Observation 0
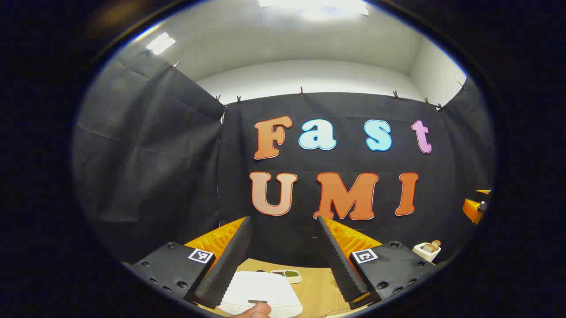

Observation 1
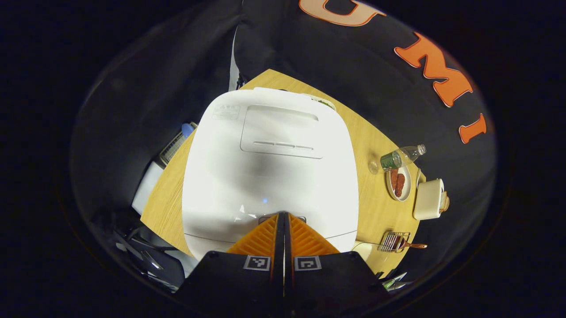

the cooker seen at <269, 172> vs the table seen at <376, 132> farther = The table.
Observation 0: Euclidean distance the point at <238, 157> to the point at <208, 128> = 378 mm.
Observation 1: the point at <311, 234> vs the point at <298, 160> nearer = The point at <311, 234>.
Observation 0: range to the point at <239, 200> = 931 mm.
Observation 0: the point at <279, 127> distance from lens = 950 mm.
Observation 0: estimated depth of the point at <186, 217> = 643 mm.
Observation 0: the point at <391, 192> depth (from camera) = 605 mm.
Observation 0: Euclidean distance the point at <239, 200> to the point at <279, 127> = 648 mm.
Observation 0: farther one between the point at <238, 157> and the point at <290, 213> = The point at <238, 157>.
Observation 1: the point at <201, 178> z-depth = 135 mm.
